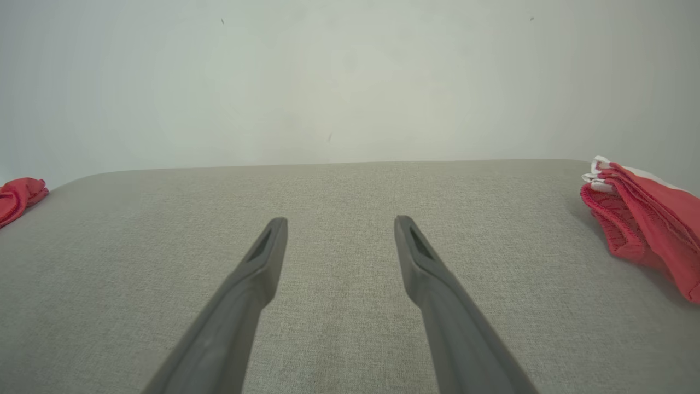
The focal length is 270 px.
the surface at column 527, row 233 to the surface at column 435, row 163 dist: 20 centimetres
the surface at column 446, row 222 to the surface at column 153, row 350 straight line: 28 centimetres
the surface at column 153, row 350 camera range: 20 centimetres
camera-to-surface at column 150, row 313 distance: 22 centimetres
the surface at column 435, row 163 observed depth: 43 centimetres
